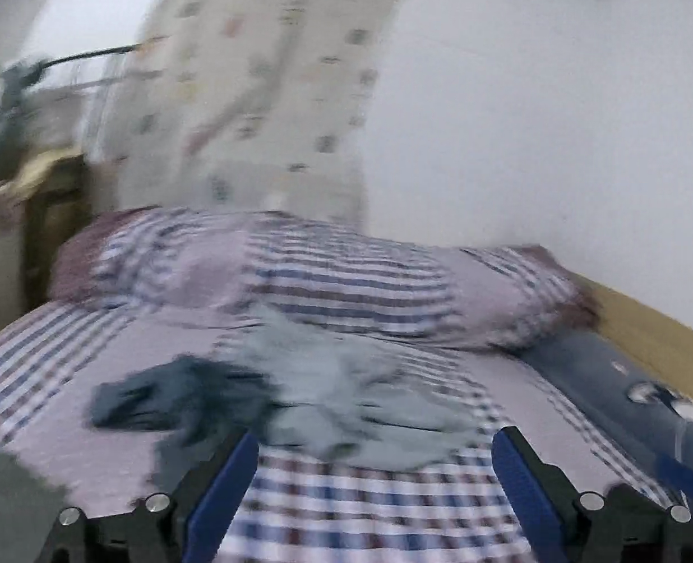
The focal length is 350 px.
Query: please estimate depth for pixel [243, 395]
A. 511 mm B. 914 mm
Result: A.
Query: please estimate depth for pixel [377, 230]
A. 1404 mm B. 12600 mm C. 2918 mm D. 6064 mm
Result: A.
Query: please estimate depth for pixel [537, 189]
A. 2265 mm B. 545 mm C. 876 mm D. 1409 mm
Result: D.
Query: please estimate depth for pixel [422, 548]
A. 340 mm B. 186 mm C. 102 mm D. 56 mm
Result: A.
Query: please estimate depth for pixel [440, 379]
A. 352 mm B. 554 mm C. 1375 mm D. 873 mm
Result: D.
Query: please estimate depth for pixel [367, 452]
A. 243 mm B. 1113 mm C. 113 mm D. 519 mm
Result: D.
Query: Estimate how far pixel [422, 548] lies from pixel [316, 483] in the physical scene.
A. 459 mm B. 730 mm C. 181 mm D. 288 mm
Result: C.
